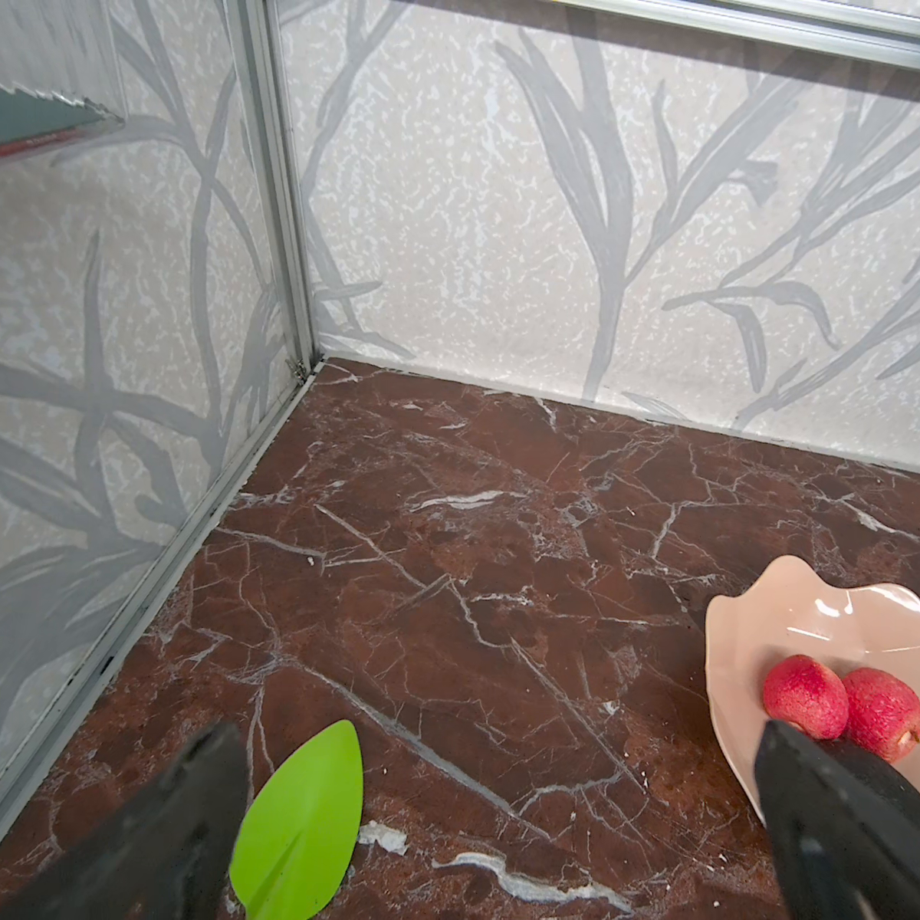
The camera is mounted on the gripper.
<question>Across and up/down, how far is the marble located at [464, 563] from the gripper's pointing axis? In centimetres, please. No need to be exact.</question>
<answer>3 cm to the left / 21 cm down</answer>
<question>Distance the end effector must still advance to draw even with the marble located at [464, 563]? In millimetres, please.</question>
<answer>328 mm</answer>
